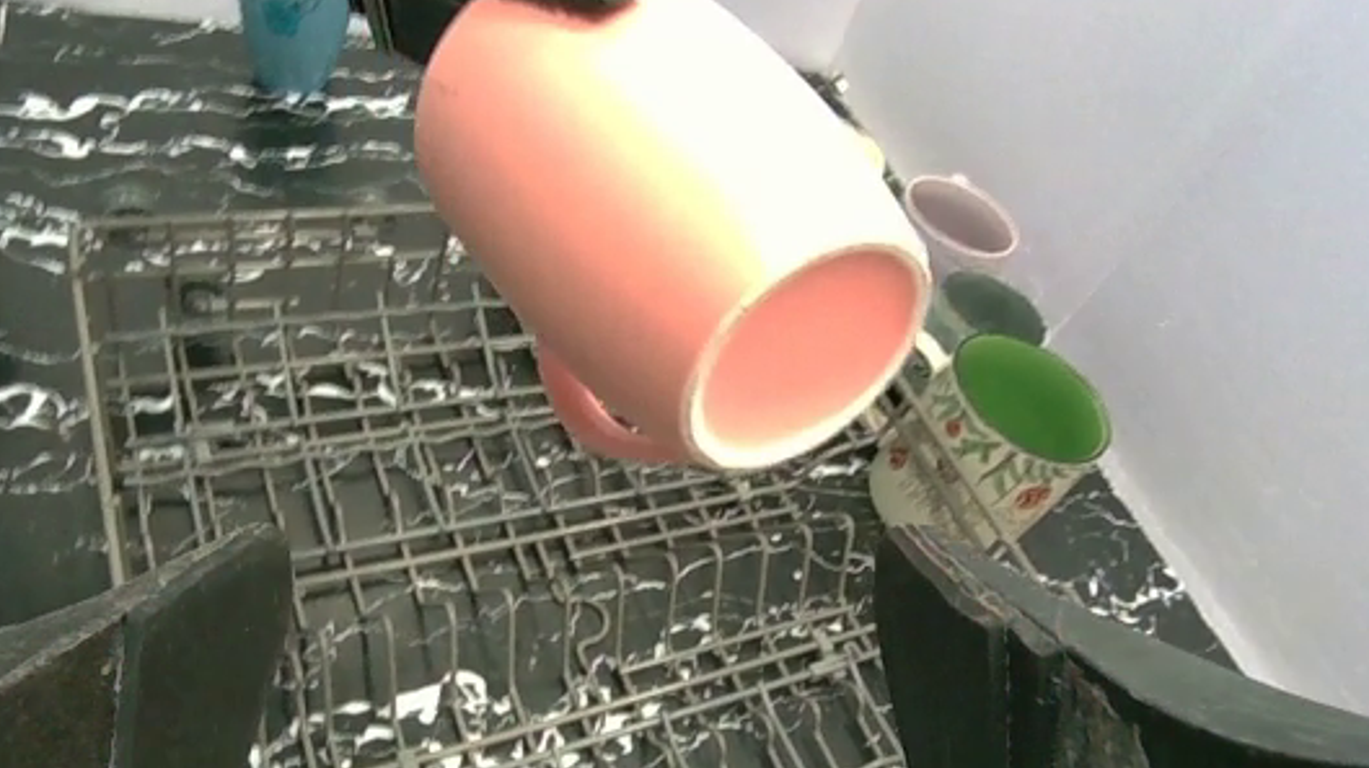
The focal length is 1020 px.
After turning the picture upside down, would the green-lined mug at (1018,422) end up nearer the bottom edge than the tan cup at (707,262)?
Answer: no
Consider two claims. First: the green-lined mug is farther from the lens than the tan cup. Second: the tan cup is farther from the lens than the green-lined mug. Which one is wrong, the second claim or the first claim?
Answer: the second claim
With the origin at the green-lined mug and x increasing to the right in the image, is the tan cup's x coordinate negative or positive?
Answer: negative
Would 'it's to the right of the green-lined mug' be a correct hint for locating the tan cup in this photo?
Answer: no
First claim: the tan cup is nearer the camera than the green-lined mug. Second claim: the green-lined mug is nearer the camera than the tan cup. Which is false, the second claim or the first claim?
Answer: the second claim
